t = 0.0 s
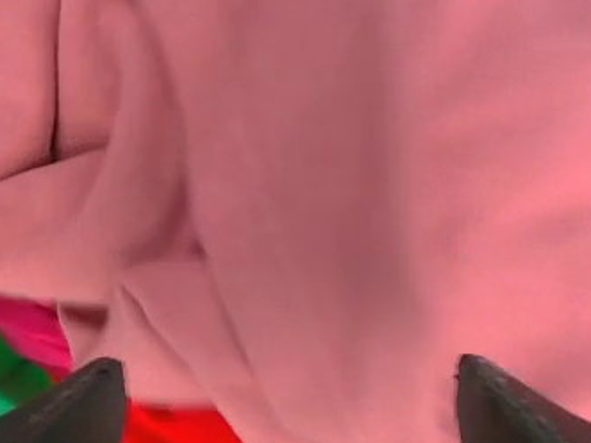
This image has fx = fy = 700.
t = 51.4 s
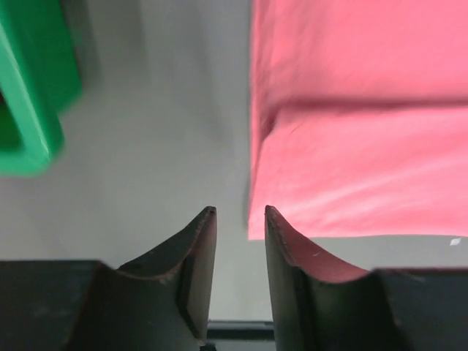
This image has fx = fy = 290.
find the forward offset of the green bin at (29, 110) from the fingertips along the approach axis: 0.8 centimeters
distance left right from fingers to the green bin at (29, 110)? 8.2 centimeters to the left
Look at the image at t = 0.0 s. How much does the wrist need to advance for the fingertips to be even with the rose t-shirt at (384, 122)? 5.3 centimeters
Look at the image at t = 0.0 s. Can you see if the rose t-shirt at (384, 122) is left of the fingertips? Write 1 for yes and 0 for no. 0
